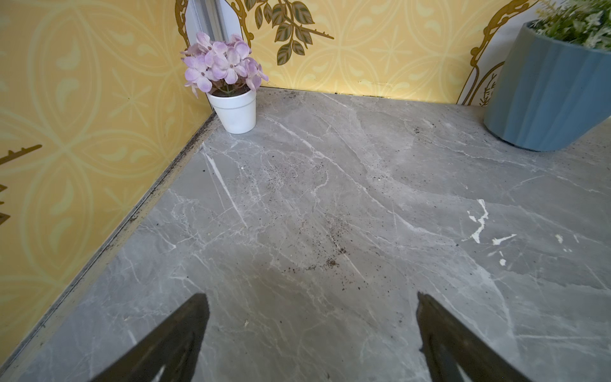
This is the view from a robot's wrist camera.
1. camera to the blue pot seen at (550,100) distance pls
roughly 0.249 m
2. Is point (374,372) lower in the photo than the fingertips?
yes
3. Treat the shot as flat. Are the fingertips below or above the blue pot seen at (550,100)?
below
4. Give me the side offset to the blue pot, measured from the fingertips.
right: 0.285 m
